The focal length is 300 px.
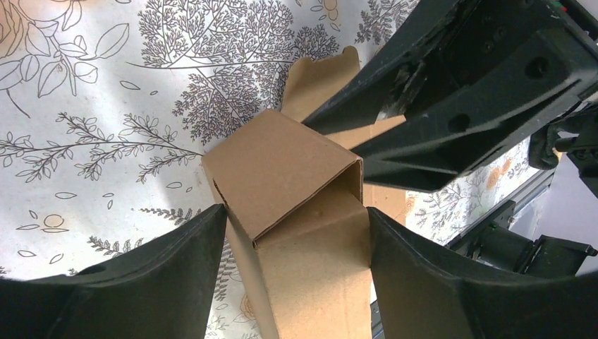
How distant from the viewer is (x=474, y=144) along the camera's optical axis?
15.3cm

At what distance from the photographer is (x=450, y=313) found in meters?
0.065

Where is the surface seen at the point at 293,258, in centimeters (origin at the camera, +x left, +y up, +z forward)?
(0.3, -3.4, 12.1)

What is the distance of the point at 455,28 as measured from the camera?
0.151m

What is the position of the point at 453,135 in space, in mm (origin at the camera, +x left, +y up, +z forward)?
(-68, 17, 134)

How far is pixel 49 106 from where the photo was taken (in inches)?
5.24

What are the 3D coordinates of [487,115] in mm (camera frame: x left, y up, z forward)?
(-77, 24, 124)

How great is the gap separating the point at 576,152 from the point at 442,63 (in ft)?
0.394

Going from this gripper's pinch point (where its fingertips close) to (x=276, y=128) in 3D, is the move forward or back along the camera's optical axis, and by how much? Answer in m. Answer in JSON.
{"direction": "forward", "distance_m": 0.019}

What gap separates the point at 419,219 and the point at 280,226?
0.965 ft

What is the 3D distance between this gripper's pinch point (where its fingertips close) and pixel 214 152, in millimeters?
65

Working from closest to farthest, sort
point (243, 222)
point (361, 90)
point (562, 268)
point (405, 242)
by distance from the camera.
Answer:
point (405, 242) → point (243, 222) → point (361, 90) → point (562, 268)

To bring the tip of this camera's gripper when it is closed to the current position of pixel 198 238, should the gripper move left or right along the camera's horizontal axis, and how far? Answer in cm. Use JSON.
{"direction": "left", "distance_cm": 3.4}

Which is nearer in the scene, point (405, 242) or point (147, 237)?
point (405, 242)

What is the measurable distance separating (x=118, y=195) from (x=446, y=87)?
190 mm

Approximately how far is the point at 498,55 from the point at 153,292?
0.542ft

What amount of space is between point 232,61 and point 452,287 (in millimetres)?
159

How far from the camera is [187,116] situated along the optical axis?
17.0 centimetres

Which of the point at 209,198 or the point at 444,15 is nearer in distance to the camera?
the point at 444,15

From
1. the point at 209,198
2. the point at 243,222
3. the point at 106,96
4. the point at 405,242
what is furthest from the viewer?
the point at 209,198

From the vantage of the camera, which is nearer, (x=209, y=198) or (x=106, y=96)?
(x=106, y=96)

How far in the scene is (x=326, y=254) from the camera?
0.127m

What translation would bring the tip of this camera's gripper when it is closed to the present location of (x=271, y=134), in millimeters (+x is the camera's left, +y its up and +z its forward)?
(13, 40, 16)

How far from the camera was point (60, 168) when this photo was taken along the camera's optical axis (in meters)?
0.143

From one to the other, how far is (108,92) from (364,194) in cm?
21.6

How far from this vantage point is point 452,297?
64mm

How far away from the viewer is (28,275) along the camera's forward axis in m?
0.150
